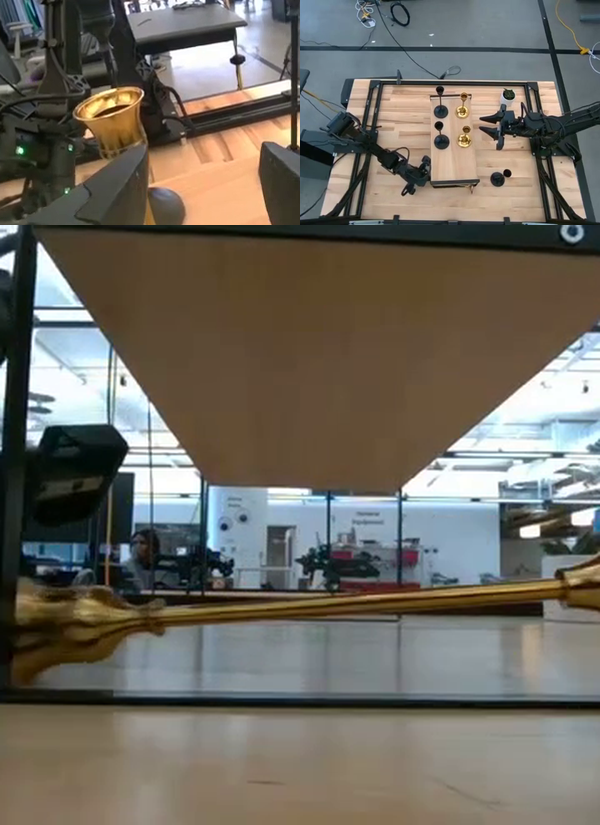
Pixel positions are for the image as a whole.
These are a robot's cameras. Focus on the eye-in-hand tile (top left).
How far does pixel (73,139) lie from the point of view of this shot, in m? 0.463 meters
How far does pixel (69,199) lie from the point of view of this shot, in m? 0.068 meters
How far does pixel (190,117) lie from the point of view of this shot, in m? 0.760 meters
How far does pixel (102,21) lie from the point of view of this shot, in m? 0.228 meters
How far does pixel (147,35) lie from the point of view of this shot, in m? 1.033 meters
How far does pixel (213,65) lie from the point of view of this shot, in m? 3.484 meters
